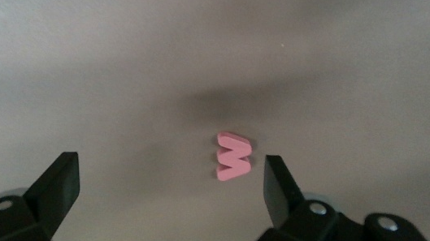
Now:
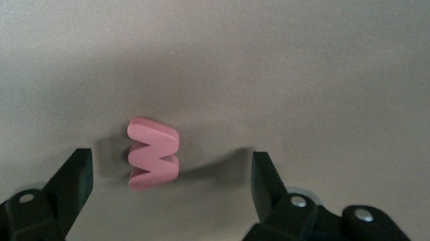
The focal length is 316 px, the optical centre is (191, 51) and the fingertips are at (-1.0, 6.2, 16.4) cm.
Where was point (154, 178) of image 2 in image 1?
[235, 171]
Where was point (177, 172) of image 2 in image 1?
[250, 168]
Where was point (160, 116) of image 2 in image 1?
[238, 130]
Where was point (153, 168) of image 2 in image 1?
[234, 165]
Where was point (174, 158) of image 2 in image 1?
[248, 158]
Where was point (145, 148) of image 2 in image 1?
[229, 152]
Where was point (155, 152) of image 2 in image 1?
[236, 154]
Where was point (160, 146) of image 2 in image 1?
[239, 150]
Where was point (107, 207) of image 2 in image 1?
[200, 191]
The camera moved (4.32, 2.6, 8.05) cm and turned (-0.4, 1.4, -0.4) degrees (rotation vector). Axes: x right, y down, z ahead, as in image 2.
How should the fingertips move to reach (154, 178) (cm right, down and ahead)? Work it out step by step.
Same point in image 1: (235, 171)
Lens distortion: small
Without the rotation = (235, 171) rotated by (0.4, -1.4, 0.4) degrees = (226, 168)
Shift in x = 226 - 154 = 72 px
Pixels from centre = 226 - 191 = 35 px
Depth = (focal length × move right - pixels from centre × move ahead) / shift = (316 × 4.32 - 35 × 8.05) / 72 = (1365.12 - 281.75) / 72 = 1083.37 / 72 = 15.0 cm
Right of the camera = (x - centre x) × depth / focal length = (154 - 191) × 15.0 / 316 = -1.8 cm
Down from the camera = (y - centre y) × depth / focal length = (178 - 51) × 15.0 / 316 = 6.0 cm
From the fingertips = (right, down, depth) - fingertips = (-1.8, 6.0, 15.0) - (-1.0, 6.2, 16.4) = (-0.8, -0.2, -1.4) cm
Between the fingers? yes
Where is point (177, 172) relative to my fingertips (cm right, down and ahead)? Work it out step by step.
Same point in image 1: (250, 168)
Lens distortion: small
Without the rotation = (250, 168) rotated by (0.4, -1.4, 0.4) degrees = (241, 165)
Shift in x = 241 - 177 = 64 px
Pixels from centre = 241 - 191 = 50 px
Depth = (focal length × move right - pixels from centre × move ahead) / shift = (316 × 4.32 - 50 × 8.05) / 64 = (1365.12 - 402.5) / 64 = 962.62 / 64 = 15.0 cm
Right of the camera = (x - centre x) × depth / focal length = (177 - 191) × 15.0 / 316 = -0.7 cm
Down from the camera = (y - centre y) × depth / focal length = (172 - 51) × 15.0 / 316 = 5.7 cm
From the fingertips = (right, down, depth) - fingertips = (-0.7, 5.7, 15.0) - (-1.0, 6.2, 16.4) = (0.3, -0.5, -1.4) cm
Between the fingers? yes
